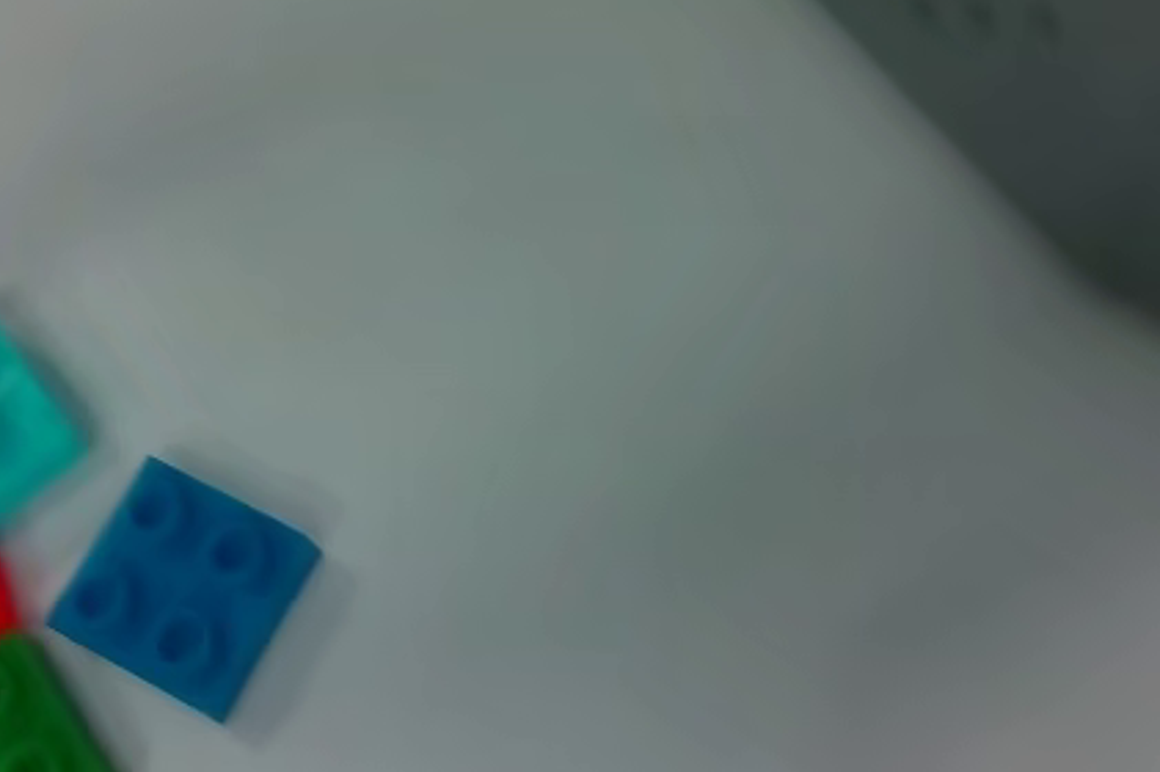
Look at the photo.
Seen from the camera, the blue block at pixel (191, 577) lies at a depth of 26.0 cm.
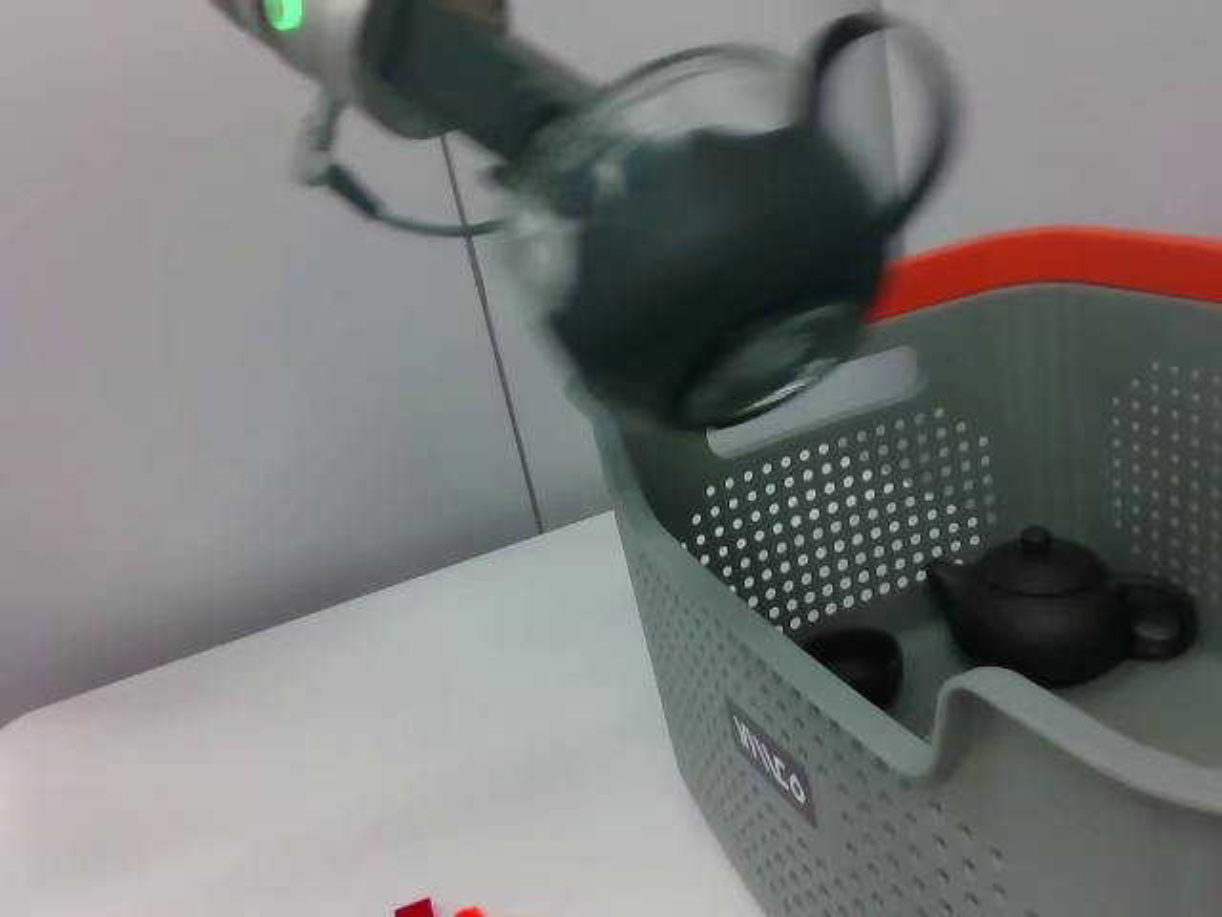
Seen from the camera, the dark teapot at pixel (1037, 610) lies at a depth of 51.6 cm.
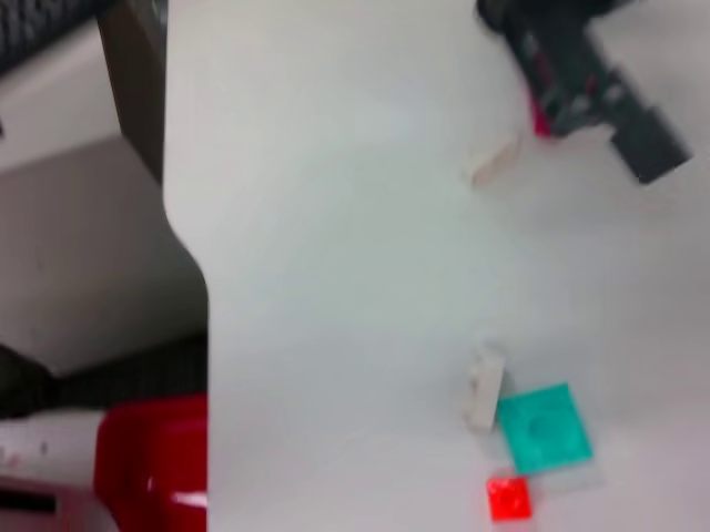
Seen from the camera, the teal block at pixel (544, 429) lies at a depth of 28.1 cm.
